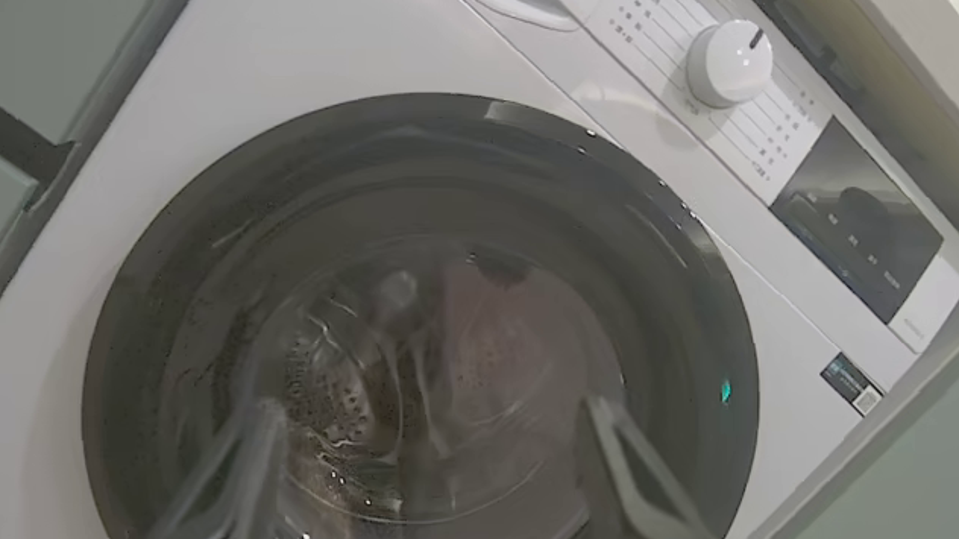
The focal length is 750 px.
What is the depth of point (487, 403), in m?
0.585
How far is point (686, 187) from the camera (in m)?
0.526
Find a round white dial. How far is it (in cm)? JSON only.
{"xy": [730, 63], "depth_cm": 50.1}
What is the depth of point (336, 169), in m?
0.469
